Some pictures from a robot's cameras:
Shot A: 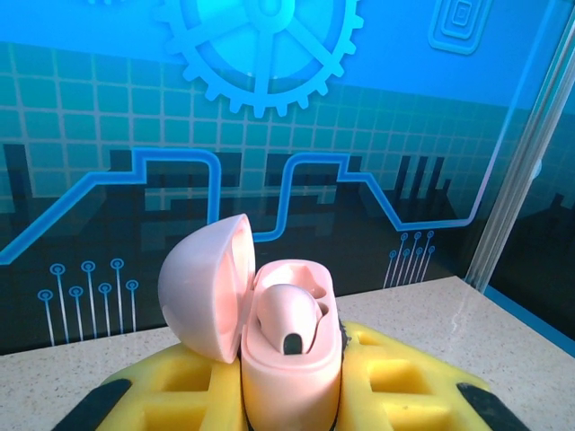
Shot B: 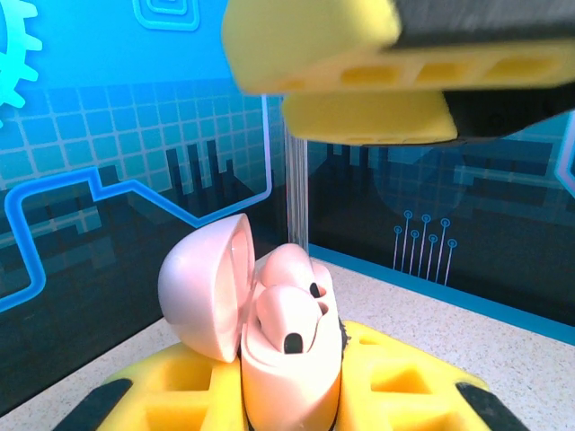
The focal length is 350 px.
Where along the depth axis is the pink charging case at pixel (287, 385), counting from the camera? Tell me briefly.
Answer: Close to 2.4 inches.
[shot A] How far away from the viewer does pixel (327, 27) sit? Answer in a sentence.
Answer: Its depth is about 19.2 inches.
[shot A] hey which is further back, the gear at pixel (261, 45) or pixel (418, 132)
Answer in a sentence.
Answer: Pixel (418, 132) is the more distant one.
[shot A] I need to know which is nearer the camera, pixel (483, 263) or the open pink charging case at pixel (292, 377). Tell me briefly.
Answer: the open pink charging case at pixel (292, 377)
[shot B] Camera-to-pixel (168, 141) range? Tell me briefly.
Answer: About 22.9 inches from the camera.
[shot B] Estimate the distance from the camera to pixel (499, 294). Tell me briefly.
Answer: Depth: 25.4 inches.
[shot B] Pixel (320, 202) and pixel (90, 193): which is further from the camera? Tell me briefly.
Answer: Probably pixel (320, 202).
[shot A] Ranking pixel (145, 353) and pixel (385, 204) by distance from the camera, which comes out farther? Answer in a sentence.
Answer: Pixel (385, 204), it's more distant.
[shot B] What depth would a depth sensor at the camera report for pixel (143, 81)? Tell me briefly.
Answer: Depth: 20.7 inches.
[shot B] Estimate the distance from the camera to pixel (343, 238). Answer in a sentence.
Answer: Its depth is about 32.9 inches.
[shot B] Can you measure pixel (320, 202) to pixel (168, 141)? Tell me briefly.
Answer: approx 15.5 inches
